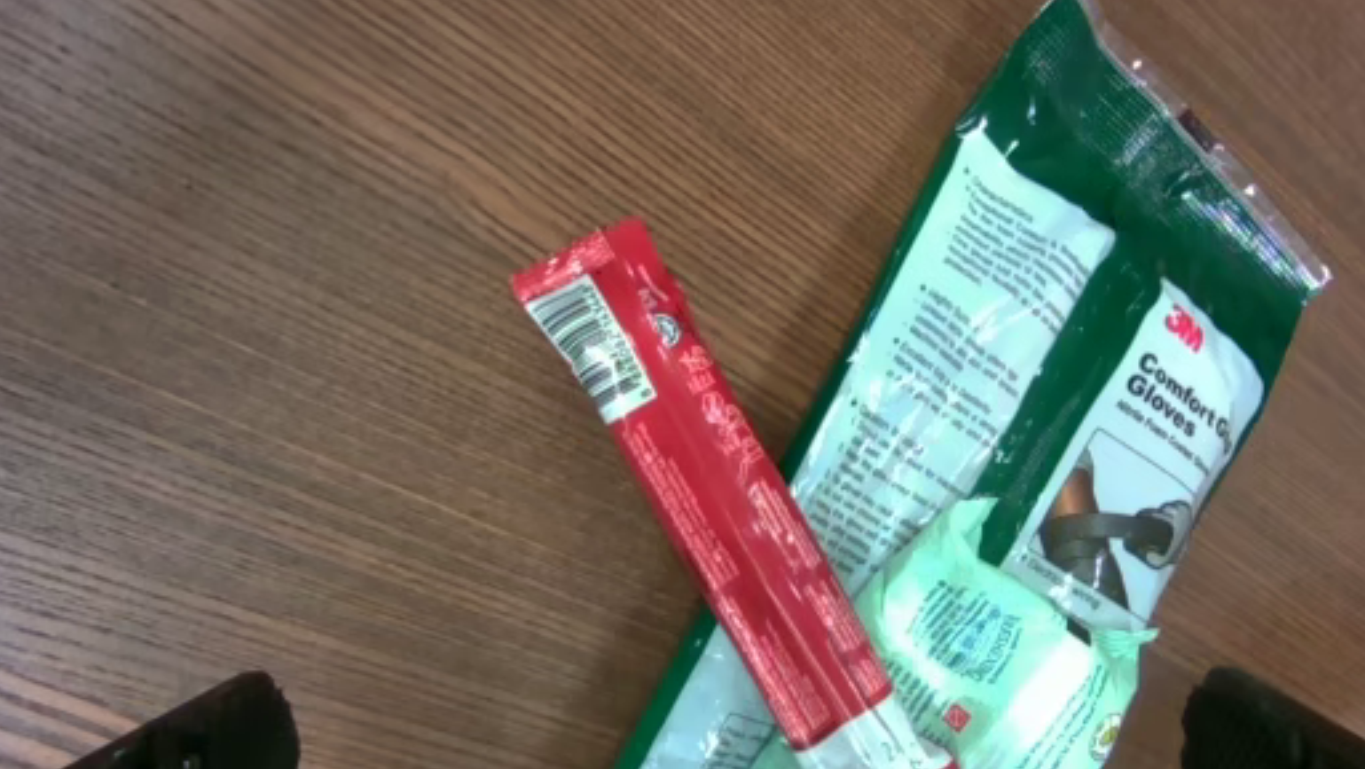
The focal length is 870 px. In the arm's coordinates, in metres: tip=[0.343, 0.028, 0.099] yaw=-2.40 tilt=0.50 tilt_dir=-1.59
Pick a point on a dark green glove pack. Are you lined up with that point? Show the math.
Dark green glove pack: pixel (1089, 413)
Where the gripper would land: (568, 513)
Error right in the image: about 0.138 m
Error up in the image: about 0.020 m
Image right, in the arm's axes = (cos(yaw), sin(yaw)) = (cos(-2.40), sin(-2.40)) = (-0.737, -0.675)
Image up, in the arm's axes = (-sin(yaw), cos(yaw)) = (0.675, -0.737)
Move = error right * image right + error up * image up = 0.138 * (-0.737, -0.675) + 0.020 * (0.675, -0.737) = (-0.088, -0.108) m
New position = tip + move = (0.343, 0.028) + (-0.088, -0.108) = (0.255, -0.080) m
Distance to move = sqrt((-0.088)^2 + (-0.108)^2) = 0.139 m
Lined up (within 0.02 m)? 0.139 >= 0.02, so no
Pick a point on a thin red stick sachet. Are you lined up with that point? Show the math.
Thin red stick sachet: pixel (717, 546)
Where the gripper would land: (568, 513)
Error right in the image: about 0.028 m
Error up in the image: about -0.005 m
Image right, in the arm's axes = (cos(yaw), sin(yaw)) = (cos(-2.40), sin(-2.40)) = (-0.737, -0.675)
Image up, in the arm's axes = (-sin(yaw), cos(yaw)) = (0.675, -0.737)
Move = error right * image right + error up * image up = 0.028 * (-0.737, -0.675) + (-0.005) * (0.675, -0.737) = (-0.024, -0.015) m
New position = tip + move = (0.343, 0.028) + (-0.024, -0.015) = (0.319, 0.013) m
Distance to move = sqrt((-0.024)^2 + (-0.015)^2) = 0.028 m
Lined up (within 0.02 m)? 0.028 >= 0.02, so no
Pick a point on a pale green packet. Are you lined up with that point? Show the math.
Pale green packet: pixel (980, 706)
Where the gripper would land: (568, 513)
Error right in the image: about 0.090 m
Error up in the image: about -0.046 m
Image right, in the arm's axes = (cos(yaw), sin(yaw)) = (cos(-2.40), sin(-2.40)) = (-0.737, -0.675)
Image up, in the arm's axes = (-sin(yaw), cos(yaw)) = (0.675, -0.737)
Move = error right * image right + error up * image up = 0.090 * (-0.737, -0.675) + (-0.046) * (0.675, -0.737) = (-0.097, -0.027) m
New position = tip + move = (0.343, 0.028) + (-0.097, -0.027) = (0.246, 0.001) m
Distance to move = sqrt((-0.097)^2 + (-0.027)^2) = 0.101 m
Lined up (within 0.02 m)? 0.101 >= 0.02, so no
